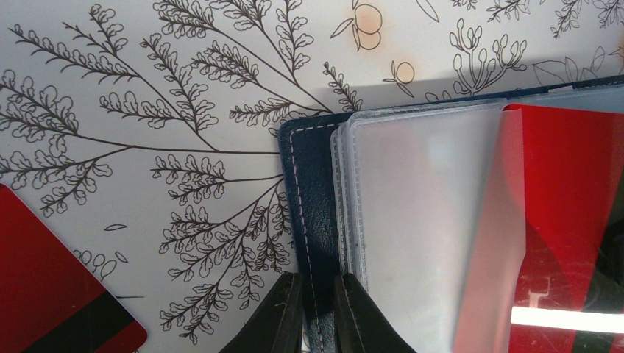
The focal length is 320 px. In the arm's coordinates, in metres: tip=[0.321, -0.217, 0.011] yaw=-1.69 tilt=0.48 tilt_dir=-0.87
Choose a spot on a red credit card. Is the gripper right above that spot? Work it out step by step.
Red credit card: at (63, 315)
Spot straight below the gripper: (318, 289)
Gap right in the image ≈ -0.067 m
Gap up in the image ≈ 0.001 m
Image right, in the arm's axes = (cos(yaw), sin(yaw)) = (cos(-1.69), sin(-1.69)) = (-0.119, -0.993)
Image up, in the arm's axes = (-sin(yaw), cos(yaw)) = (0.993, -0.119)
Move = gap right × image right + gap up × image up = -0.067 × (-0.119, -0.993) + 0.001 × (0.993, -0.119) = (0.009, 0.066) m
Target = tip + move = (0.321, -0.217) + (0.009, 0.066) = (0.330, -0.151) m
Length of the move = √(0.009² + 0.066²) = 0.067 m
Lined up (within 0.02 m)? 0.067 ≥ 0.02, so no
